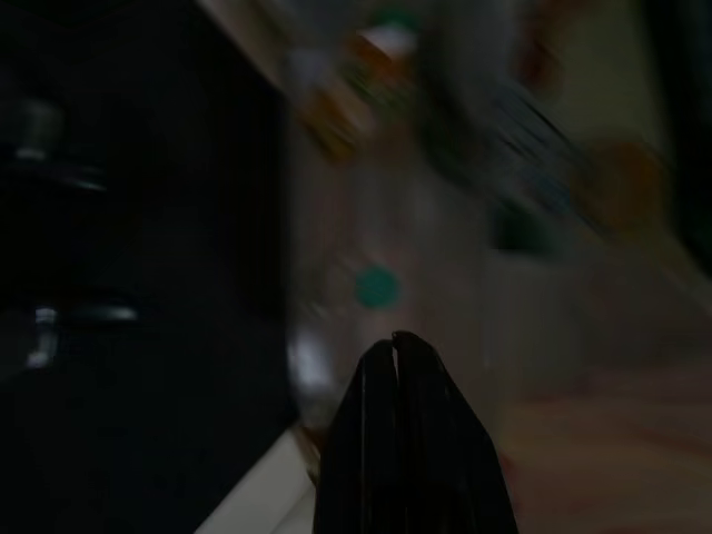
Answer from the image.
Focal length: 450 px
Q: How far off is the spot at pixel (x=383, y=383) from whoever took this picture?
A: 8.5 centimetres or so.
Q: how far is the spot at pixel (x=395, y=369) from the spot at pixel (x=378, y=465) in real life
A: approx 2.2 centimetres
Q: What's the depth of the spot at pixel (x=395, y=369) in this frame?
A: It's 8.8 centimetres away.
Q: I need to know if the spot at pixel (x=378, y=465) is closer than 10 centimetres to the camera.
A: yep
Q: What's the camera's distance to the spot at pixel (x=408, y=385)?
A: It's 8.2 centimetres away.
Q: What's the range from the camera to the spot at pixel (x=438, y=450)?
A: Approximately 7.0 centimetres.
